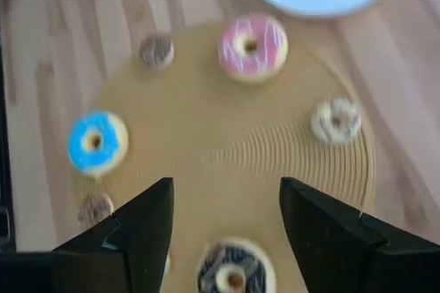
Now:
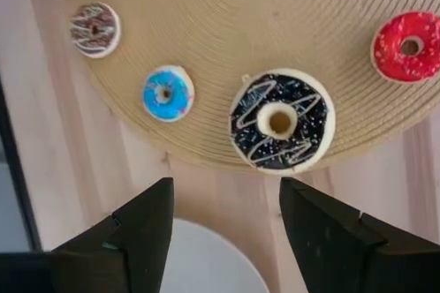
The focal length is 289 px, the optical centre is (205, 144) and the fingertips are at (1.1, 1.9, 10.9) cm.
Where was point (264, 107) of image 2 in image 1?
[221, 267]
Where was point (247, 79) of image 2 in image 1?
[207, 246]
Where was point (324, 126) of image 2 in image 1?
[266, 283]
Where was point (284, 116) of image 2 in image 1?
[237, 274]
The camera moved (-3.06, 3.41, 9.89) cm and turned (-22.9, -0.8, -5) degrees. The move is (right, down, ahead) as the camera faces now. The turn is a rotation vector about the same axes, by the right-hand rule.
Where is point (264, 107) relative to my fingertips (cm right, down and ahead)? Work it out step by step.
Match in image 1: (221, 267)
Lens distortion: small
Without the rotation = (221, 267) rotated by (22.9, 0.8, 5) degrees = (219, 146)
Shift in x = 219 - 264 = -45 px
Pixels from centre = 219 - 205 = 14 px
Depth = (focal length * move right - pixels from centre * move ahead) / shift = (289 * (-3.06) - 14 * 9.89) / (-45) = (-884.34 - 138.46) / (-45) = -1022.8 / (-45) = 22.7 cm
Right of the camera = (x - centre x) * depth / focal length = (264 - 205) * 22.7 / 289 = 4.6 cm
Down from the camera = (y - centre y) * depth / focal length = (107 - 144) * 22.7 / 289 = -2.9 cm
From the fingertips = (right, down, depth) - fingertips = (4.6, -2.9, 22.7) - (1.1, 1.9, 10.9) = (3.5, -4.8, 11.8) cm
Between the fingers? no
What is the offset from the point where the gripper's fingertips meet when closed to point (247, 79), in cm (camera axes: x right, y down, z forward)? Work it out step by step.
Match in image 1: (207, 246)
Lens distortion: small
Without the rotation = (207, 246) rotated by (22.9, 0.8, 5) degrees = (207, 127)
Shift in y = 127 - 79 = 48 px
Pixels from centre = 127 - 144 = -17 px
Depth = (focal length * move down - pixels from centre * move ahead) / shift = (289 * 3.41 - (-17) * 9.89) / 48 = (985.49 - (-168.13)) / 48 = 1153.62 / 48 = 24.0 cm
Right of the camera = (x - centre x) * depth / focal length = (247 - 205) * 24.0 / 289 = 3.5 cm
Down from the camera = (y - centre y) * depth / focal length = (79 - 144) * 24.0 / 289 = -5.4 cm
From the fingertips = (right, down, depth) - fingertips = (3.5, -5.4, 24.0) - (1.1, 1.9, 10.9) = (2.4, -7.3, 13.1) cm
Between the fingers? no
